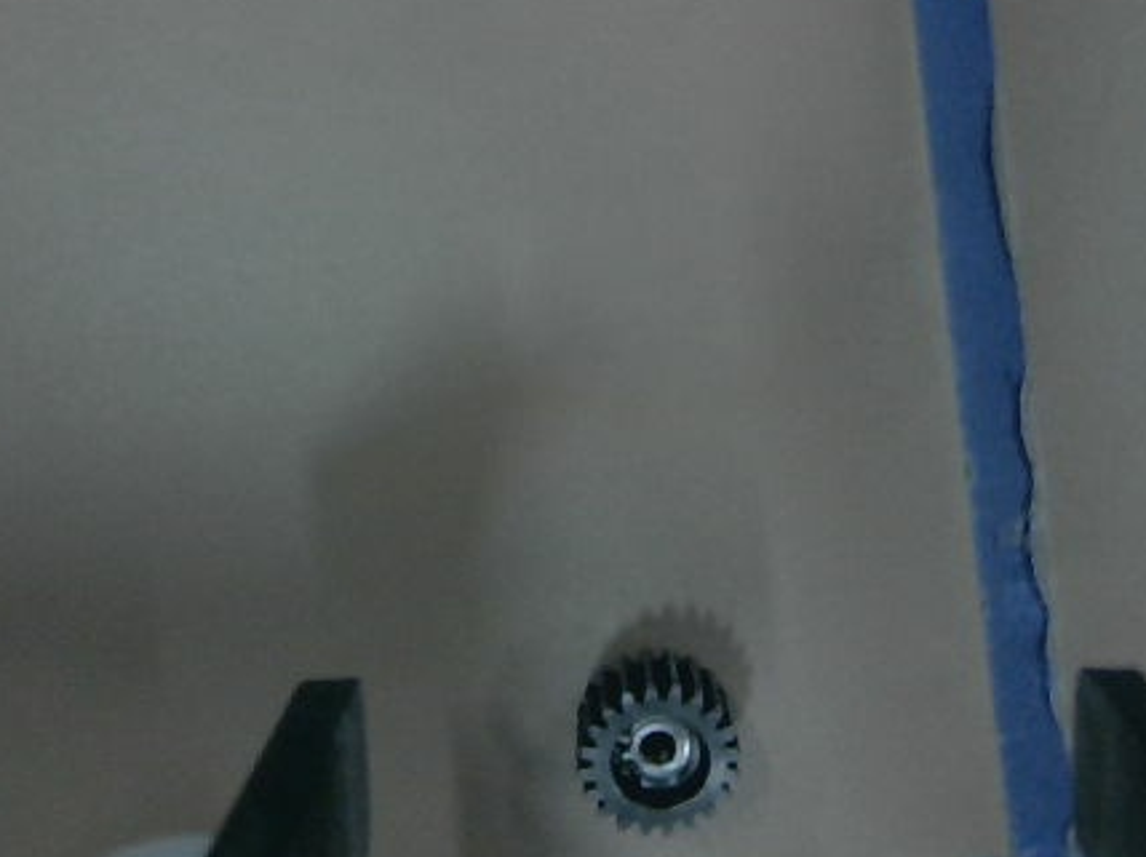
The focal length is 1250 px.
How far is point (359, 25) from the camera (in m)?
0.167
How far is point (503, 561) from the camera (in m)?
0.181
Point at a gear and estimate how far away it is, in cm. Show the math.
Position in the image: (658, 740)
Endpoints: (632, 657), (677, 824)
Span in the image = √((677 − 632)² + (824 − 657)²) = 173 px
True span ≈ 2.6 cm
Distance = focal length × true span ÷ span in the image = 1250 × 2.6 ÷ 173 = 18.8 cm
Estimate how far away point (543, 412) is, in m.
0.178
